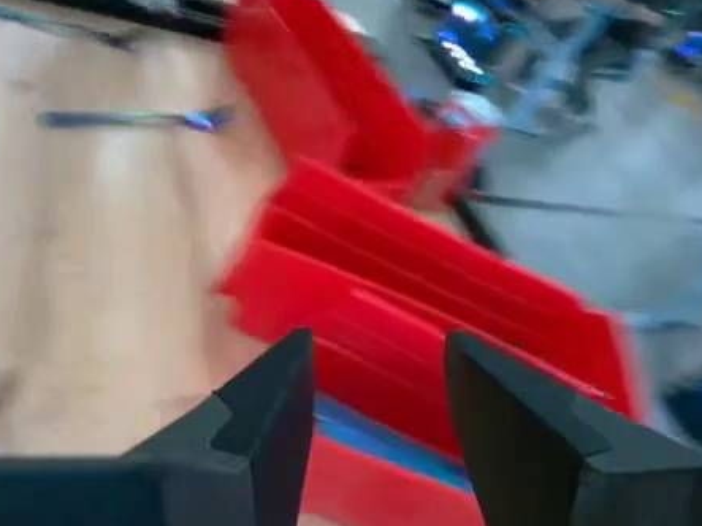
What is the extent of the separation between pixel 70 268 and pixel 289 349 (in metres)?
0.312

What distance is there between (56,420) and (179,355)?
0.270 ft

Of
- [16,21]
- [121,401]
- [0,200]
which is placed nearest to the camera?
[121,401]

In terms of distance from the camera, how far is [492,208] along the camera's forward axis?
265.7 centimetres

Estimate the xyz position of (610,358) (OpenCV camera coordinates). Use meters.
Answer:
(0.197, 0.073, 0.395)

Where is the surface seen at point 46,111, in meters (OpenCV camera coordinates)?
(-0.260, -0.129, 0.429)

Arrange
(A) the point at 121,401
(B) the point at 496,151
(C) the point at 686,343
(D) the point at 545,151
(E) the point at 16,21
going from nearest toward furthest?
(A) the point at 121,401 → (E) the point at 16,21 → (C) the point at 686,343 → (B) the point at 496,151 → (D) the point at 545,151

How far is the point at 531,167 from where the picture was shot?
3187 millimetres

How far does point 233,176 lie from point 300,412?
425 millimetres

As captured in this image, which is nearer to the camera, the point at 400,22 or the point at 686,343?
the point at 686,343

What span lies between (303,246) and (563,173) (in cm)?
327.5

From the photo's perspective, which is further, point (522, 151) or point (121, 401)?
point (522, 151)

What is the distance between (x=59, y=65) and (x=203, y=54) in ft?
0.553

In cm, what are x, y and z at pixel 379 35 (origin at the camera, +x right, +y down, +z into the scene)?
(19.2, -154.6, 350.1)

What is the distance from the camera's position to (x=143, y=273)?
1.211 feet

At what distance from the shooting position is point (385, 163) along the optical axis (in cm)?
52.0

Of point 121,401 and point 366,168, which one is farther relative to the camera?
point 366,168

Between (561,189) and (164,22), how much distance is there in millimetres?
2971

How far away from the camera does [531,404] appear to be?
0.238 feet

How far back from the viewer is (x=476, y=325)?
1.425 ft

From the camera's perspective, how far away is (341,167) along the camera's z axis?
44.2 centimetres

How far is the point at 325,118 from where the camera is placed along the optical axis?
0.446 metres

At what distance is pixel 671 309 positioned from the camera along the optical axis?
2615 mm
